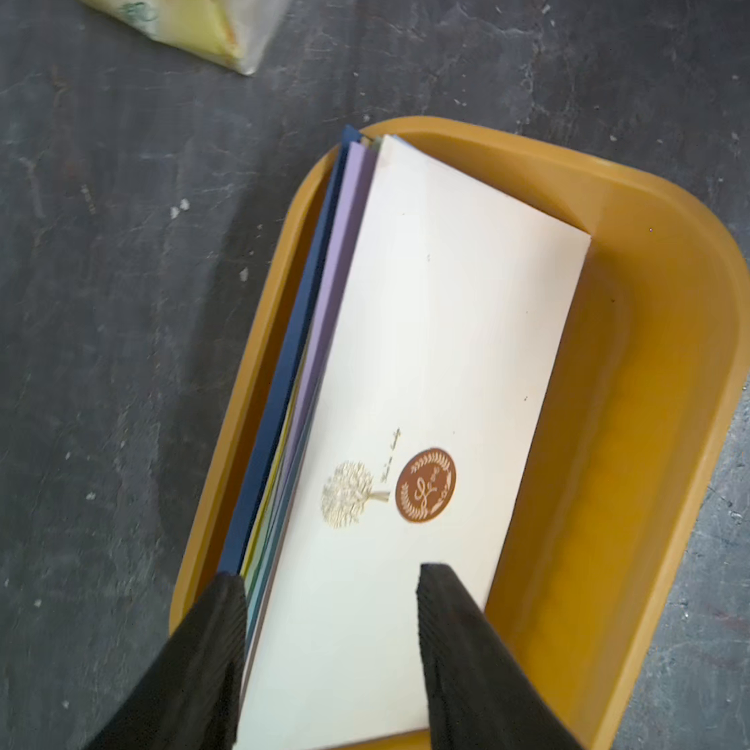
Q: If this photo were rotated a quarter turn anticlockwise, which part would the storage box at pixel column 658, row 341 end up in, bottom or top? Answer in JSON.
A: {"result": "top"}
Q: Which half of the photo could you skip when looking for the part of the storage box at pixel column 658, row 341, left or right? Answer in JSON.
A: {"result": "left"}
